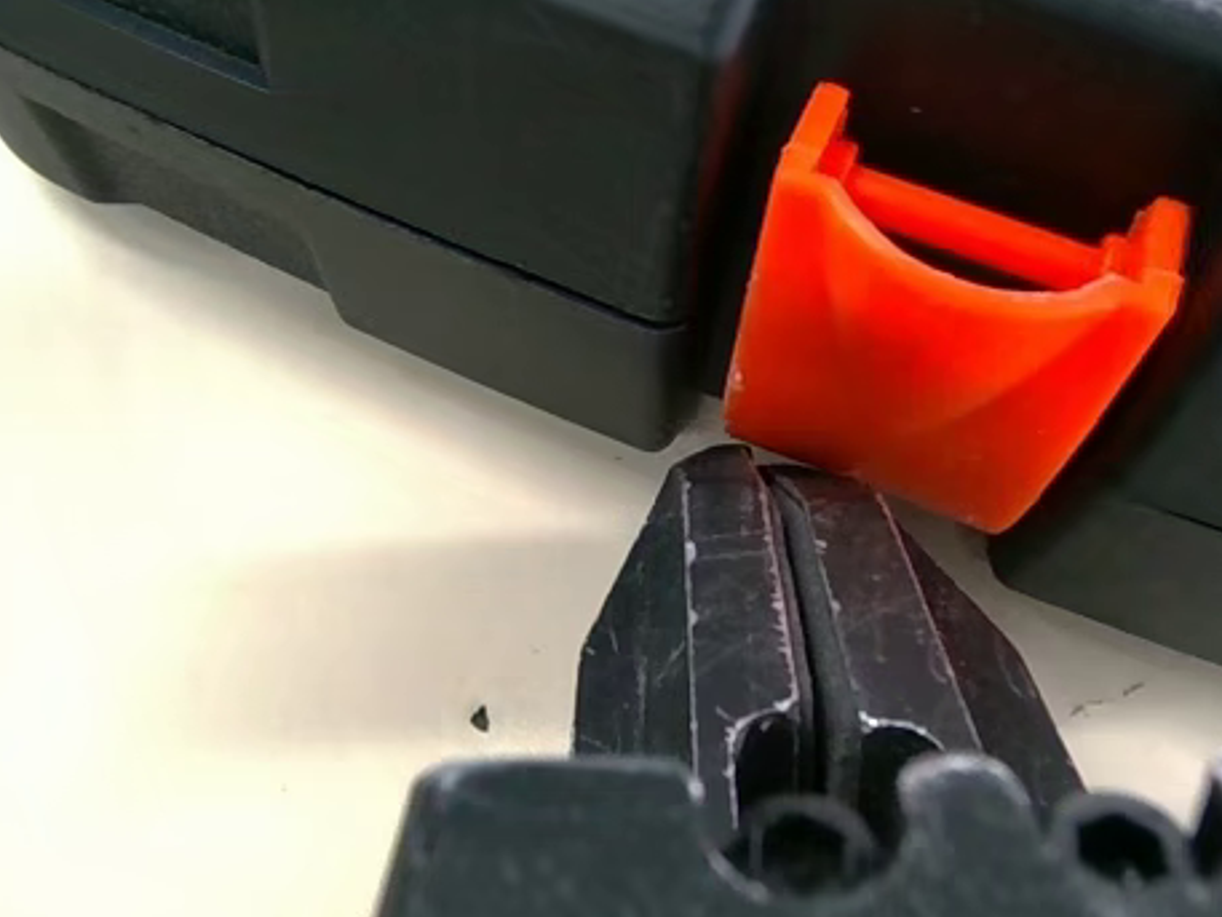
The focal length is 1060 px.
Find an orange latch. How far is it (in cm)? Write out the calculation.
Pixel: (953, 370)
Edges: (754, 254), (1123, 381)
Apparent size = sqrt((1123 - 754)^2 + (381 - 254)^2) = 390 px
Physical size ≈ 2.5 cm
Depth = focal length * physical size / apparent size = 1060 * 2.5 / 390 = 6.8 cm
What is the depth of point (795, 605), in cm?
6.7
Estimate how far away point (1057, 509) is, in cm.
8.5
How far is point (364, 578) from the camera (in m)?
0.102
